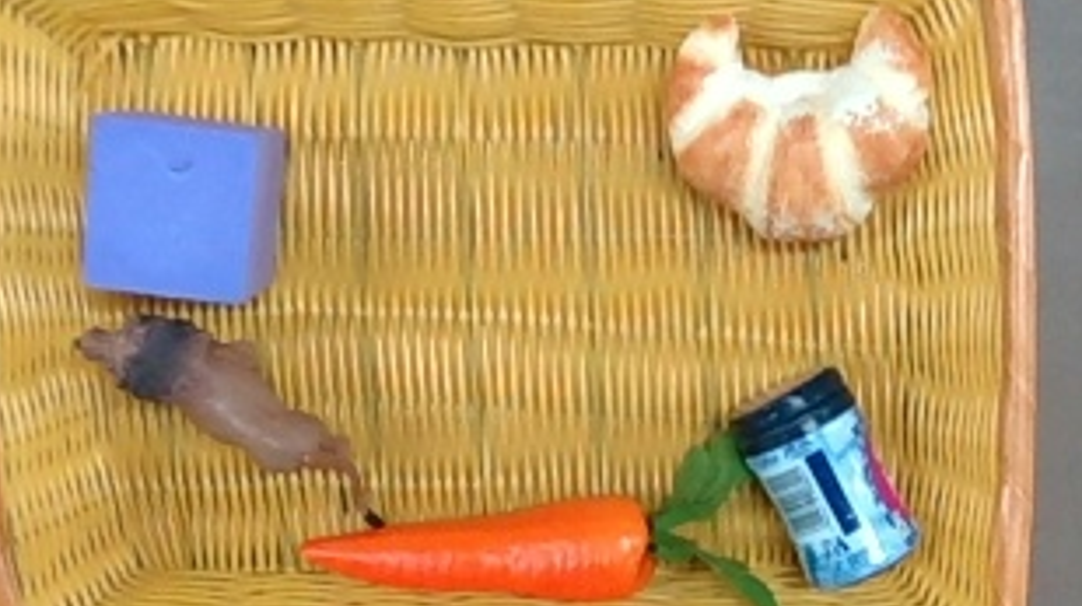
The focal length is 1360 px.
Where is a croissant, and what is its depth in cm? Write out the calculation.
Pixel: (796, 152)
Opposite edges: (670, 135), (928, 119)
Span in pixels = √((928 - 670)² + (135 - 119)²) = 258 px
Real span ≈ 9.5 cm
Distance from the camera = focal length × real span / span in pixels = 1360 × 9.5 / 258 = 50.1 cm
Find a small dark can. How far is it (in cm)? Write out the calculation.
Pixel: (803, 436)
Opposite edges: (780, 389), (874, 577)
Span in pixels = √((874 - 780)² + (577 - 389)²) = 210 px
Real span ≈ 8.0 cm
Distance from the camera = focal length × real span / span in pixels = 1360 × 8.0 / 210 = 51.8 cm
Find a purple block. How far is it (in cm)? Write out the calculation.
Pixel: (187, 190)
Opposite edges: (90, 199), (279, 218)
Span in pixels = √((279 - 90)² + (218 - 199)²) = 190 px
Real span ≈ 6.6 cm
Distance from the camera = focal length × real span / span in pixels = 1360 × 6.6 / 190 = 47.2 cm
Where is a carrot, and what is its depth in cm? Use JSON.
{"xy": [576, 548], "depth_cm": 53.3}
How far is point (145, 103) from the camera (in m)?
0.537
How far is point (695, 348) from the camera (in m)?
0.555
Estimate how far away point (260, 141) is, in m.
0.488
